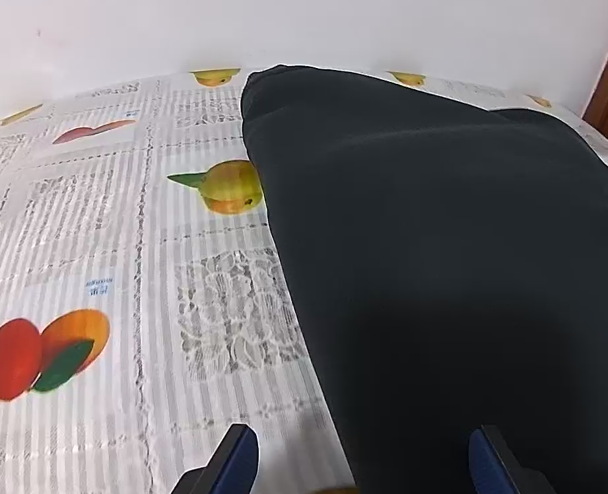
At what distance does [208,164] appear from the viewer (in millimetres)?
302

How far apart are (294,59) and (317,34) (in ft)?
0.141

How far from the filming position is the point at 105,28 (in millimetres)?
375

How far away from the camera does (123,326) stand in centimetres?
19.2

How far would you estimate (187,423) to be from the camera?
6.21 inches

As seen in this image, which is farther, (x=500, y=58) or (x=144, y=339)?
(x=500, y=58)

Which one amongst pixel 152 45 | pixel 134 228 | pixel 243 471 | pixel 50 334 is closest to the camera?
pixel 243 471

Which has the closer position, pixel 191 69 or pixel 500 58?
pixel 191 69

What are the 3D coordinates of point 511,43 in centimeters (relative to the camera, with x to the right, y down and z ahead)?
(28.4, -31.9, 49.1)

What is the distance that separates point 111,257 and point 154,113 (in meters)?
0.197

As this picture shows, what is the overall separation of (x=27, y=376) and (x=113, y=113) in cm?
28.7

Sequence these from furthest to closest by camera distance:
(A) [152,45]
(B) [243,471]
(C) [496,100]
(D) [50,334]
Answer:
(C) [496,100] → (A) [152,45] → (D) [50,334] → (B) [243,471]

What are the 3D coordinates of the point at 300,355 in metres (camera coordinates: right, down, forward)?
(-0.002, 0.051, 0.186)

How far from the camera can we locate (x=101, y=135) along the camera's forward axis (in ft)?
1.099

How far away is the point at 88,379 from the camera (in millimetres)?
169

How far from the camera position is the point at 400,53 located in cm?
48.6

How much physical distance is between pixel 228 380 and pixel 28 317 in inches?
5.08

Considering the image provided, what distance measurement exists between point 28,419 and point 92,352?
0.048 meters

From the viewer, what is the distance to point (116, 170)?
0.295m

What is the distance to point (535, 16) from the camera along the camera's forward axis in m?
0.458

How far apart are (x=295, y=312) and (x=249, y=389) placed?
0.049 m

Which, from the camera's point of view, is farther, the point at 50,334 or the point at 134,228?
the point at 134,228

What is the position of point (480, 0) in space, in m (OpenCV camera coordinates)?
(0.214, -0.348, 0.438)
